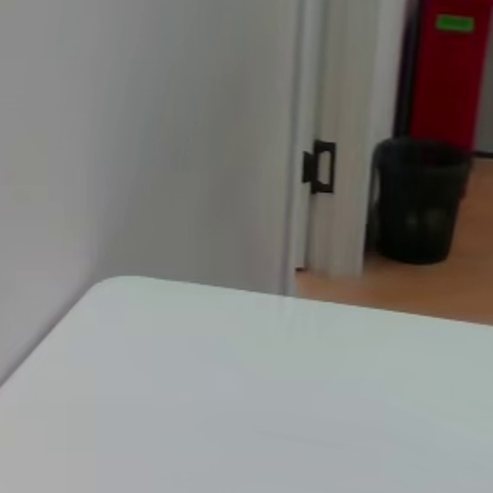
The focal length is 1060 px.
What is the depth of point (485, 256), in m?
2.68
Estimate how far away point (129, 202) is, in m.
0.85
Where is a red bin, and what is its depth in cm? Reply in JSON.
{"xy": [457, 58], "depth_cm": 286.7}
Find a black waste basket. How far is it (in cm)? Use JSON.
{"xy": [419, 200], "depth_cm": 253.2}
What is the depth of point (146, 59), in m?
0.84
